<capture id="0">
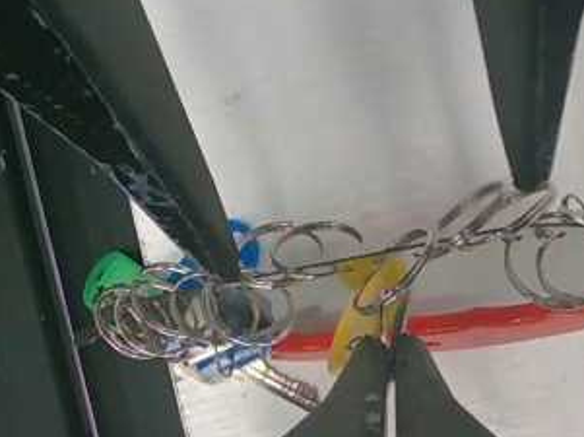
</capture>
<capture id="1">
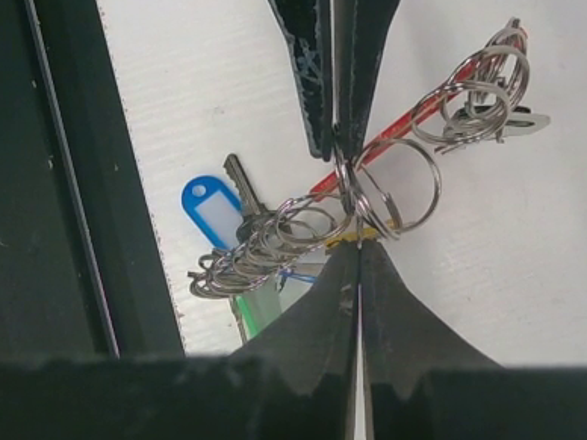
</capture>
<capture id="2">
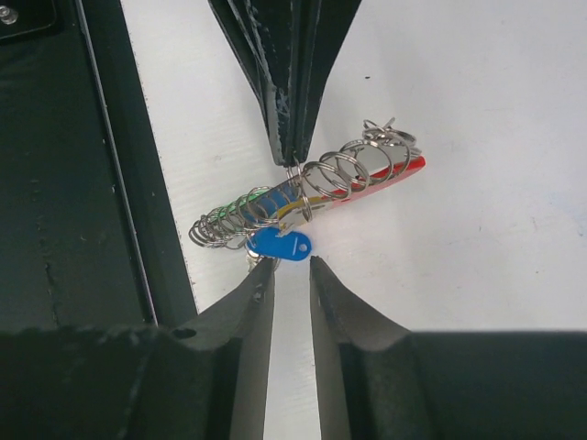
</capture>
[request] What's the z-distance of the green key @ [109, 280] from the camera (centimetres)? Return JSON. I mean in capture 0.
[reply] {"estimate_cm": 26.8}
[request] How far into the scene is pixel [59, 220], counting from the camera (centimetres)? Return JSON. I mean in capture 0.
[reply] {"estimate_cm": 27.5}
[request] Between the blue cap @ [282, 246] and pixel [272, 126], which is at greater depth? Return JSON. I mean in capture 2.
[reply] {"estimate": "blue cap @ [282, 246]"}
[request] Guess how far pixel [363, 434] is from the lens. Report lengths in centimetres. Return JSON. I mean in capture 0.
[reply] {"estimate_cm": 9.4}
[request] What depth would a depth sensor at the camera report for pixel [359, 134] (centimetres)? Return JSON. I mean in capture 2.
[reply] {"estimate_cm": 28.2}
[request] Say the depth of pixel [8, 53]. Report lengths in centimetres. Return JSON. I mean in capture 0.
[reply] {"estimate_cm": 10.2}
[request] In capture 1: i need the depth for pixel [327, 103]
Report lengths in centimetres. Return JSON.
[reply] {"estimate_cm": 13.1}
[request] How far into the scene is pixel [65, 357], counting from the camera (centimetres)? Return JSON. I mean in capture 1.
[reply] {"estimate_cm": 28.7}
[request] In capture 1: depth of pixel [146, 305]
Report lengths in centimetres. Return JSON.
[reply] {"estimate_cm": 28.8}
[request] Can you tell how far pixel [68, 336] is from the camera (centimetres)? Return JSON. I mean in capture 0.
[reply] {"estimate_cm": 27.3}
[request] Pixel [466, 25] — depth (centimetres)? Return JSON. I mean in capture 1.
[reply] {"estimate_cm": 27.3}
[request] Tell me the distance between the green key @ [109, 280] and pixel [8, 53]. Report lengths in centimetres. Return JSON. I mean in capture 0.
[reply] {"estimate_cm": 17.3}
